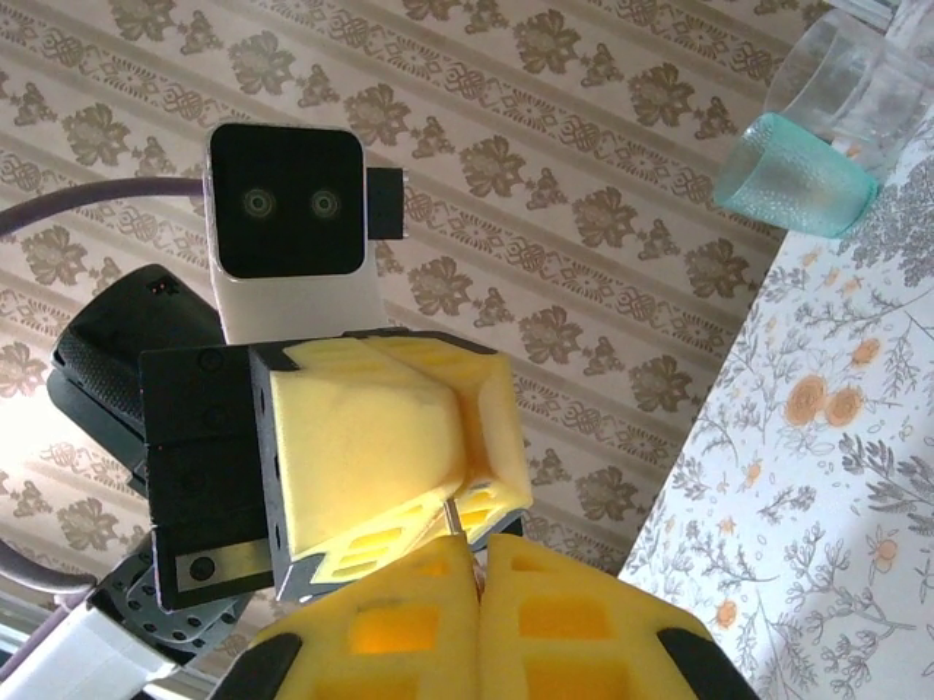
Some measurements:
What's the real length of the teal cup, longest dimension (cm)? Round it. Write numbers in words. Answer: Eleven centimetres.
